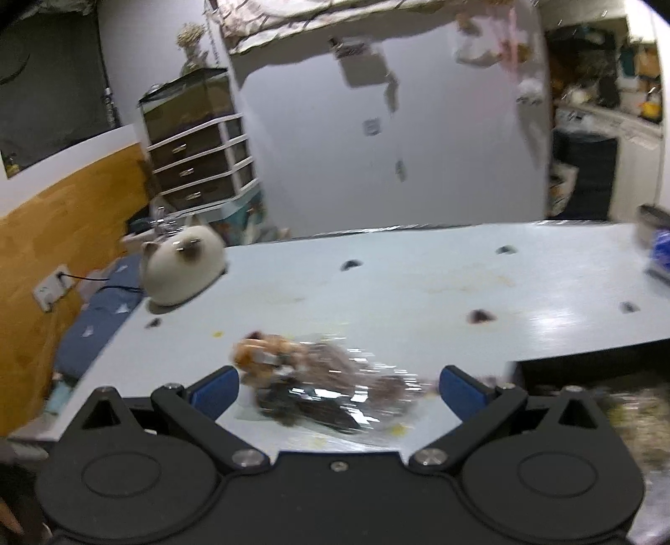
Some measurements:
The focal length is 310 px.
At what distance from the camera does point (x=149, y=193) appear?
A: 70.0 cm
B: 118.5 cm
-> B
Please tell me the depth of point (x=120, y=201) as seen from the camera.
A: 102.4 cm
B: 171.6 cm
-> A
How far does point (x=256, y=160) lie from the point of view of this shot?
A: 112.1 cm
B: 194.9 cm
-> A
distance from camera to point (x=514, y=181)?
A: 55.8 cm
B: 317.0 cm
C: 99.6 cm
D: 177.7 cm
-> C
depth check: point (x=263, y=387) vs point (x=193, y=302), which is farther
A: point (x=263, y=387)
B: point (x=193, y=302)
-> B
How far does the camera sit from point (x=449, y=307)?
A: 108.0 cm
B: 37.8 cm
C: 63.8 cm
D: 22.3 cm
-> B
